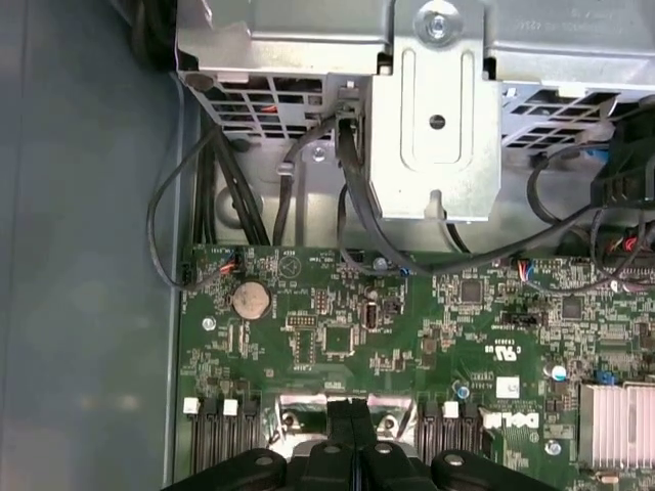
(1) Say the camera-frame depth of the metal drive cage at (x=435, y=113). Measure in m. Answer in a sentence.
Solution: The camera is separated from the metal drive cage at (x=435, y=113) by 0.148 m.
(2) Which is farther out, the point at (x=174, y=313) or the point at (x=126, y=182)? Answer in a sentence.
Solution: Comparing the point at (x=126, y=182) and the point at (x=174, y=313), the more distant object is the point at (x=174, y=313).
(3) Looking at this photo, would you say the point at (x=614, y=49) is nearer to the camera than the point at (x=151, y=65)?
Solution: yes
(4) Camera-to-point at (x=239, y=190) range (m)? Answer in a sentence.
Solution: The point at (x=239, y=190) sits 0.237 m from the camera.
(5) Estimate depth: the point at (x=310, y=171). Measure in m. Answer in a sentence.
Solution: Measured from the camera, the point at (x=310, y=171) is 0.244 m away.
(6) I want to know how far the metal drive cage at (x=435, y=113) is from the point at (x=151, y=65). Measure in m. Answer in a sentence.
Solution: Taking depth into account, the metal drive cage at (x=435, y=113) and the point at (x=151, y=65) are 0.124 m apart.
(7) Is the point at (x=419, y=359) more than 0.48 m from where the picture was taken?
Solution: no
